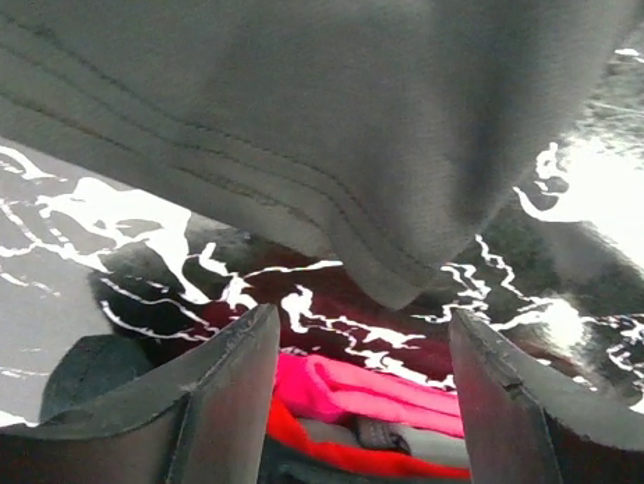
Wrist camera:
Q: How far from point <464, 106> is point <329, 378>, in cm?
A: Looks like 10.7 cm.
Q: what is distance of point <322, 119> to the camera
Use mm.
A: Looks like 146 mm.
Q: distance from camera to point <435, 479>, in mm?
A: About 172 mm from the camera.
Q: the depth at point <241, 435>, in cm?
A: Roughly 11.2 cm from the viewpoint.
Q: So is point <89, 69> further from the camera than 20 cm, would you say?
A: No.
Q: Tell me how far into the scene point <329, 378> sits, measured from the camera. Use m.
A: Its depth is about 0.197 m.
